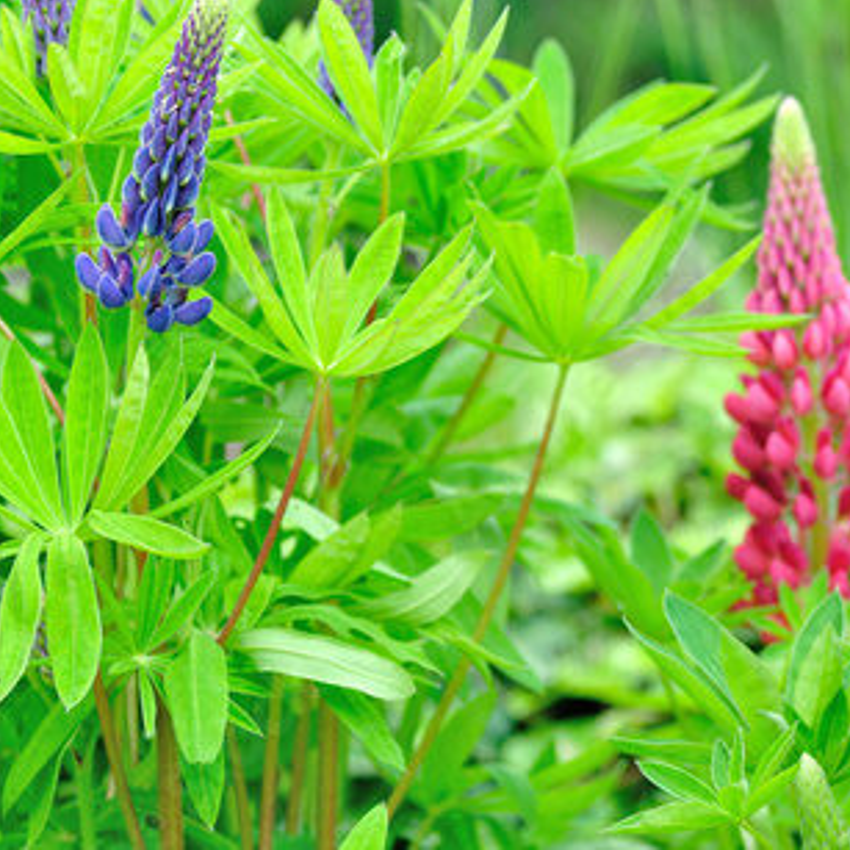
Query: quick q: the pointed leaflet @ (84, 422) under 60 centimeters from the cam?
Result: No
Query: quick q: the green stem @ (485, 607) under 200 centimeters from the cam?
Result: Yes
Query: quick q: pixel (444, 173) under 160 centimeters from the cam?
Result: Yes
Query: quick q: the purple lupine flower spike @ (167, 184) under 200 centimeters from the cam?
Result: Yes
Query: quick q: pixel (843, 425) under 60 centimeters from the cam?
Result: No
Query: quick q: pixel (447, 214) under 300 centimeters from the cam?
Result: Yes
